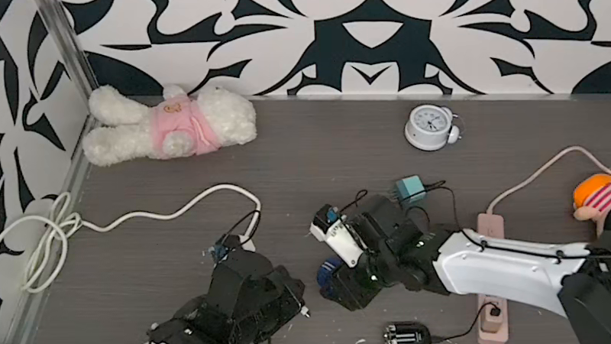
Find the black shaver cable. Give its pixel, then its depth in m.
(495, 310), 0.843 m
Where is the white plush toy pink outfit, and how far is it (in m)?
(123, 130), 1.033 m
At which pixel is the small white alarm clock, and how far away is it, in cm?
(428, 126), 112.6 cm
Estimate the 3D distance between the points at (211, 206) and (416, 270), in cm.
47.5
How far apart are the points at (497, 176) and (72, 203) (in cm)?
79.4
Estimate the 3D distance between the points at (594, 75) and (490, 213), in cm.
42.5
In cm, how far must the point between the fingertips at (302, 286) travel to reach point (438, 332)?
22.3
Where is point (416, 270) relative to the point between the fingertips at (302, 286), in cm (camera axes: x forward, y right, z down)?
-17.7, 14.9, -5.7
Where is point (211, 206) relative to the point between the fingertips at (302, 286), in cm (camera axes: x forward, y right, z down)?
16.7, -17.6, -10.5
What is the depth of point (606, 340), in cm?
49.4
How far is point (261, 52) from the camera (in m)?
1.169
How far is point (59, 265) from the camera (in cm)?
96.8
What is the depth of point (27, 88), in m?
1.021
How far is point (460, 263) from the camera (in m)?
0.636
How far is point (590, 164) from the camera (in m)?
1.085
